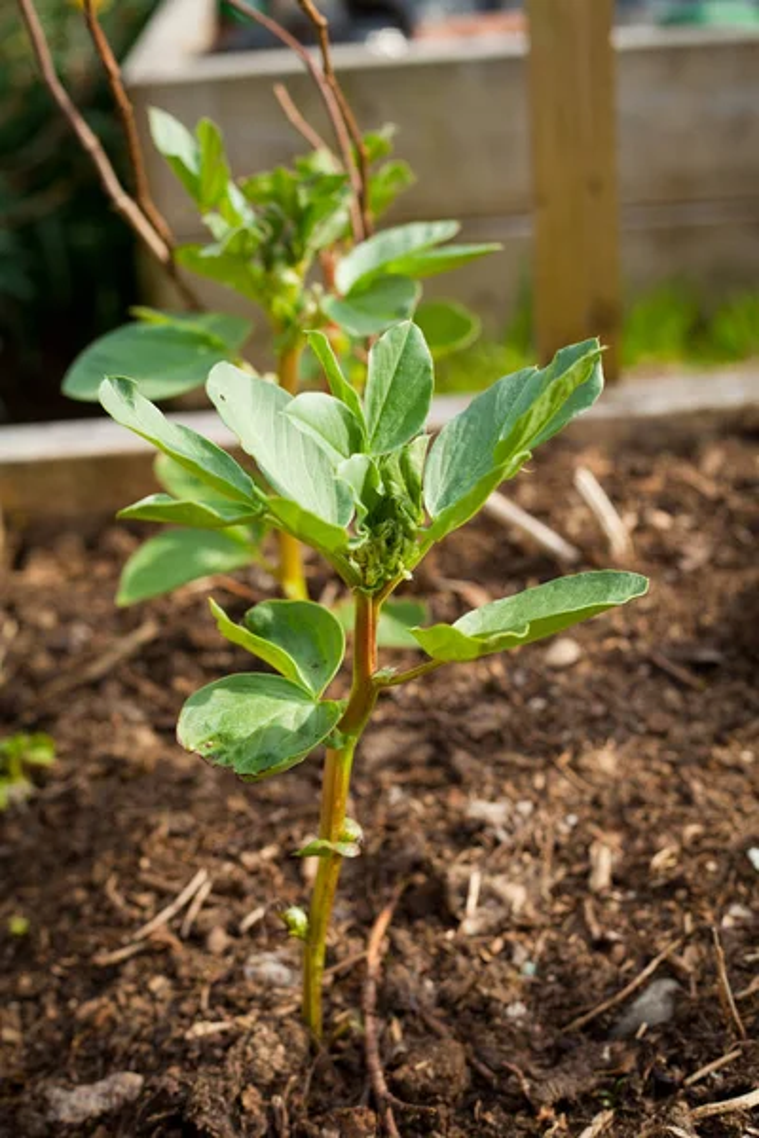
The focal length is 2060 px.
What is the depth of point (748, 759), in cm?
66.3
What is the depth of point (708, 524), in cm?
78.9
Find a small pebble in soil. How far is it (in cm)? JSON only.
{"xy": [92, 1099], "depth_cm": 57.9}
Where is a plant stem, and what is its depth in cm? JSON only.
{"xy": [338, 801], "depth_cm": 53.0}
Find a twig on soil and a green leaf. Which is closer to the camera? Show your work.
Twig on soil: pixel (625, 991), depth ≈ 58.9 cm
Green leaf: pixel (530, 615), depth ≈ 48.5 cm
Compare the depths: 48.5 < 58.9
Closer to the camera: green leaf
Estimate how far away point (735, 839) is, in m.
0.628
